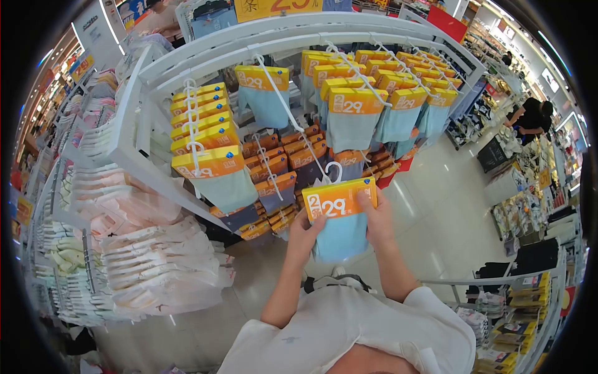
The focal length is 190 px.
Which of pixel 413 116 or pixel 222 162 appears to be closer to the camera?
pixel 222 162

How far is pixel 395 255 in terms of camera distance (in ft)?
1.11

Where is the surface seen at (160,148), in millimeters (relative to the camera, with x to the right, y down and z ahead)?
(-578, -183, 597)

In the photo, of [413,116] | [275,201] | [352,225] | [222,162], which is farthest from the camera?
[275,201]

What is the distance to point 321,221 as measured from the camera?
1.175 feet

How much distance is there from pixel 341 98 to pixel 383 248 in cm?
33.0

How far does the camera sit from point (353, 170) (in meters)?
0.71

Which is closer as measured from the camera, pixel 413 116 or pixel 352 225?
pixel 352 225

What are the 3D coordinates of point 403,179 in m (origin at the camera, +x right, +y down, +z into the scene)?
(1.050, -0.155, 1.816)

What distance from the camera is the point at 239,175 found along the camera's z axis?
0.37 metres

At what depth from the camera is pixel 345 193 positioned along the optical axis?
342 millimetres

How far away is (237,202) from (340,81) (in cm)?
37.7

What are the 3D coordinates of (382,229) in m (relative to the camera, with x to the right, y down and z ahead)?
(0.148, 0.067, 0.331)

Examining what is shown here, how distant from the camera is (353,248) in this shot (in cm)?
39.3

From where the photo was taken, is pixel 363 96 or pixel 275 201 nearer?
pixel 363 96

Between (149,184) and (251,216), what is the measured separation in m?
0.43

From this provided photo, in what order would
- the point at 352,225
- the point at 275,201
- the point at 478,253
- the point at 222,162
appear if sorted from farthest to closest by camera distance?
the point at 478,253 > the point at 275,201 > the point at 352,225 > the point at 222,162

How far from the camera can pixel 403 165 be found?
3.416ft

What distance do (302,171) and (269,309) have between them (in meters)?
0.49

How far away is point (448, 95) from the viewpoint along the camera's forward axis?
0.44 m

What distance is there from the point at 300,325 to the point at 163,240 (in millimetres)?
502

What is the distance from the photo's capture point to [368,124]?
17.69 inches

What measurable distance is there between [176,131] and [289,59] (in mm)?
414
